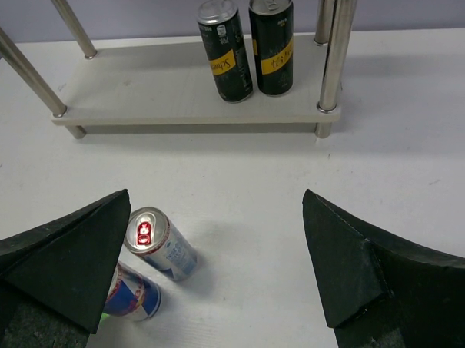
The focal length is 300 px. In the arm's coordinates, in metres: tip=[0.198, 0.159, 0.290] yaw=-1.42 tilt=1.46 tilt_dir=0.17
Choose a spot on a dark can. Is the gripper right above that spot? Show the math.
Dark can: at (217, 17)
Going straight down, the gripper lands at: (262, 297)
Gap right in the image ≈ -0.022 m
Gap up in the image ≈ 0.288 m
Image right, in the arm's axes = (cos(yaw), sin(yaw)) = (cos(-1.42), sin(-1.42)) = (0.150, -0.989)
Image up, in the arm's axes = (-sin(yaw), cos(yaw)) = (0.989, 0.150)
Move = gap right * image right + gap up * image up = -0.022 * (0.150, -0.989) + 0.288 * (0.989, 0.150) = (0.282, 0.065) m
Goal = tip + move = (0.198, 0.159) + (0.282, 0.065) = (0.480, 0.224) m
Distance to move = sqrt(0.282^2 + 0.065^2) = 0.289 m
Lined up (within 0.02 m)? 0.289 >= 0.02, so no
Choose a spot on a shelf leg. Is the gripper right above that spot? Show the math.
Shelf leg: at (346, 2)
Going straight down, the gripper lands at: (262, 297)
Gap right in the image ≈ 0.120 m
Gap up in the image ≈ 0.246 m
Image right, in the arm's axes = (cos(yaw), sin(yaw)) = (cos(-1.42), sin(-1.42)) = (0.150, -0.989)
Image up, in the arm's axes = (-sin(yaw), cos(yaw)) = (0.989, 0.150)
Move = gap right * image right + gap up * image up = 0.120 * (0.150, -0.989) + 0.246 * (0.989, 0.150) = (0.261, -0.082) m
Goal = tip + move = (0.198, 0.159) + (0.261, -0.082) = (0.459, 0.077) m
Distance to move = sqrt(0.261^2 + (-0.082)^2) = 0.274 m
Lined up (within 0.02 m)? 0.274 >= 0.02, so no
